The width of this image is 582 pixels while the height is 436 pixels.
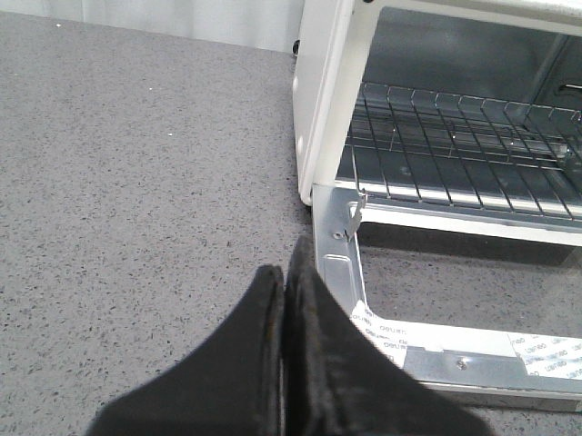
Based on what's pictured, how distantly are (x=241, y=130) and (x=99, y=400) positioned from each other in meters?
0.308

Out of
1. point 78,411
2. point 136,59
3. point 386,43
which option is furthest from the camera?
point 136,59

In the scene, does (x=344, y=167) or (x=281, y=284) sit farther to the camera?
(x=344, y=167)

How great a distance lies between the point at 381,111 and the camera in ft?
1.635

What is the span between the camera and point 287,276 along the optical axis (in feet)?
0.412

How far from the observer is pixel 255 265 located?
0.339m

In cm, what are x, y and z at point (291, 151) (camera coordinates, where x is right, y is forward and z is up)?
(0.0, 47.0, 4.9)

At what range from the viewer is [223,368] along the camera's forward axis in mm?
69

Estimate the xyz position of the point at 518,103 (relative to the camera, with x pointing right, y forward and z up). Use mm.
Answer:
(265, 524, 111)

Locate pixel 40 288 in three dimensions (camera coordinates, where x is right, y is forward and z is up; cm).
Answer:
(-16.5, 29.6, -6.0)

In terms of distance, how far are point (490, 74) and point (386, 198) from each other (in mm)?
261

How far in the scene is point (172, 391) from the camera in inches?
2.41

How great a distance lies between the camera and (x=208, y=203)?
0.386 m

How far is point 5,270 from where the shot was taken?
0.994ft

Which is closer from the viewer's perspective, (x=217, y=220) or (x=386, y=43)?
(x=217, y=220)

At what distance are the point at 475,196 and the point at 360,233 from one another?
106 mm

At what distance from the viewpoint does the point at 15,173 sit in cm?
37.9

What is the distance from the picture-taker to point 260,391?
0.204 ft

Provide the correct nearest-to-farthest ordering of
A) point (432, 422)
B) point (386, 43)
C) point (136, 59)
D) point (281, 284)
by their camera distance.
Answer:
point (432, 422) < point (281, 284) < point (386, 43) < point (136, 59)

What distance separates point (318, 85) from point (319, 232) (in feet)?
0.349

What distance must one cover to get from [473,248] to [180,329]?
0.254 m

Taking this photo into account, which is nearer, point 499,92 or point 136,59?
point 499,92

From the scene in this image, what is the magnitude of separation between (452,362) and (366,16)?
0.211 metres
